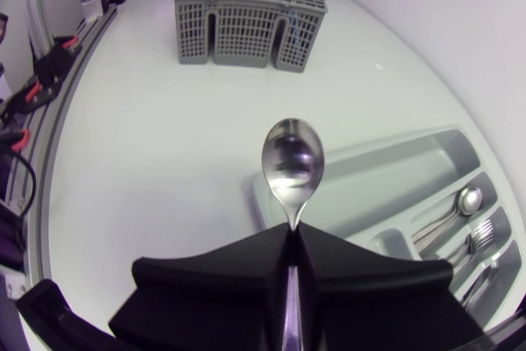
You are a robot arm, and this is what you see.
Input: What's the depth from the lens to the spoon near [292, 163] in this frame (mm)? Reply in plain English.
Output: The spoon near [292, 163] is at a depth of 94 mm.
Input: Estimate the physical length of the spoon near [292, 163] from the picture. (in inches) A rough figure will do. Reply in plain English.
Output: The length of the spoon near [292, 163] is about 2 in.
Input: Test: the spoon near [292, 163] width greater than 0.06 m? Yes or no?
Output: No.
